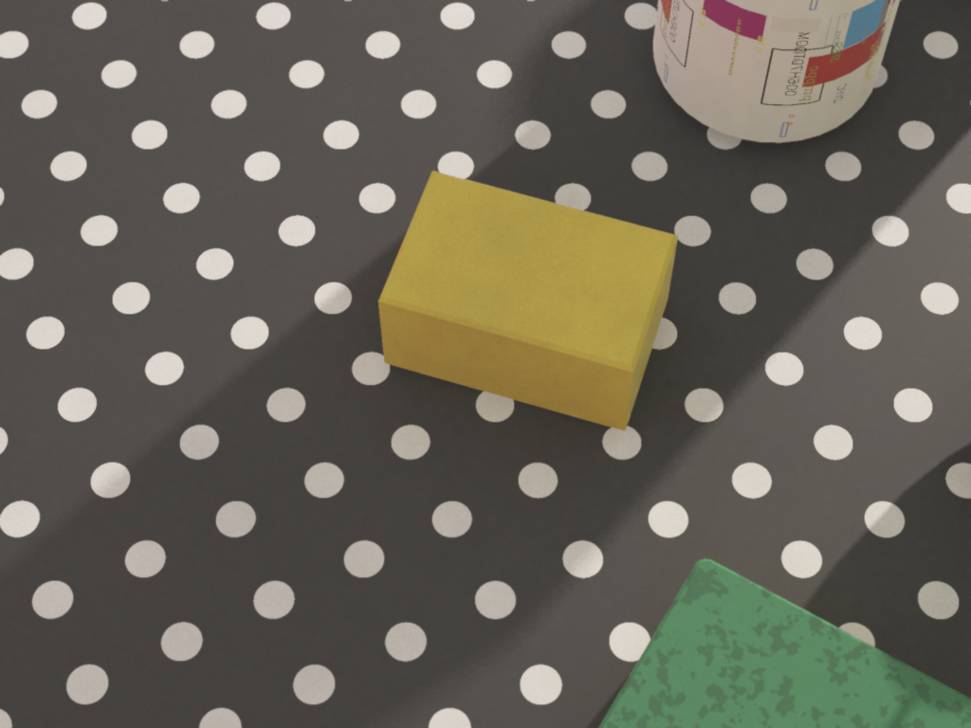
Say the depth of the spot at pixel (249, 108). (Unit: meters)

0.530 m.

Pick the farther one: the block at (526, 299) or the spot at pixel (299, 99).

The spot at pixel (299, 99).

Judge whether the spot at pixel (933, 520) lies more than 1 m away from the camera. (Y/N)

N.

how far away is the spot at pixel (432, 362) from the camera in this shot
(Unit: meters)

0.478 m.

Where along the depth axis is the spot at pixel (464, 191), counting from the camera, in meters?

0.474 m.

